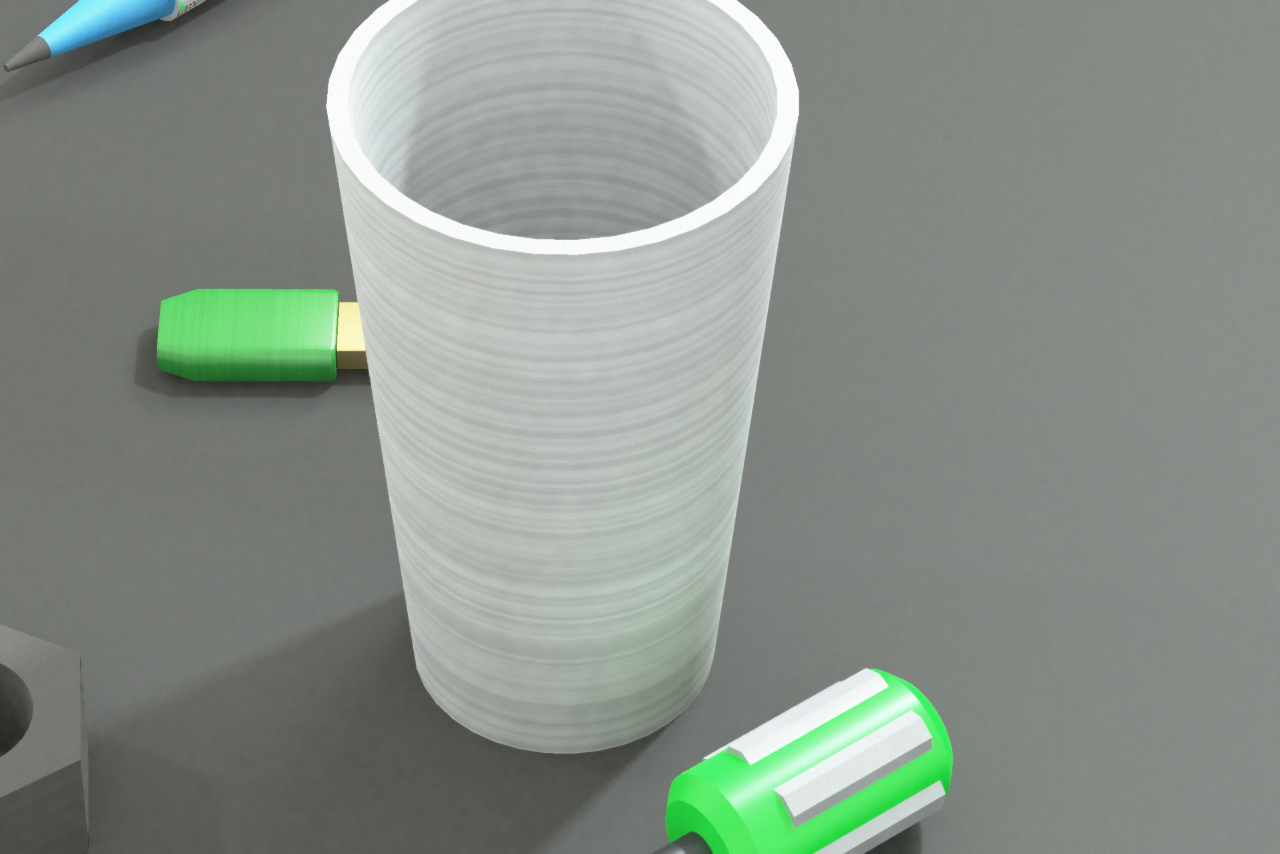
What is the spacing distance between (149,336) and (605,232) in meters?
0.110

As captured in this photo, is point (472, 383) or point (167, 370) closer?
point (472, 383)

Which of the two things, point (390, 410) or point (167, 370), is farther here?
point (167, 370)

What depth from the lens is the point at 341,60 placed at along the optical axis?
2.556 ft

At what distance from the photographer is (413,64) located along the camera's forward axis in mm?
795

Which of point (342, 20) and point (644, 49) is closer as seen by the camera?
point (644, 49)

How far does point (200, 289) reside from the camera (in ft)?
2.952

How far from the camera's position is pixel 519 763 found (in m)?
0.831

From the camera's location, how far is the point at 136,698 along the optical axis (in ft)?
2.758

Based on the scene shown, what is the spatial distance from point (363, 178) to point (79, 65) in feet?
0.670

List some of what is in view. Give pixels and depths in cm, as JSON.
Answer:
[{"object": "cup", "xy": [563, 351], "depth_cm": 76.4}]

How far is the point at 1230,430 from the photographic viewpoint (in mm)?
887

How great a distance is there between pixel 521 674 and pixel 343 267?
0.392 feet

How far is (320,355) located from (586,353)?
0.132 metres

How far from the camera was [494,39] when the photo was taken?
80.1 centimetres

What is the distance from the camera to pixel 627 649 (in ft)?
2.679

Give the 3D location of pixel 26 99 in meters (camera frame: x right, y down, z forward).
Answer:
(-0.108, -0.058, 0.946)

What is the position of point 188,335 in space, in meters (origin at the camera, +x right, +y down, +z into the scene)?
(-0.075, -0.015, 0.891)
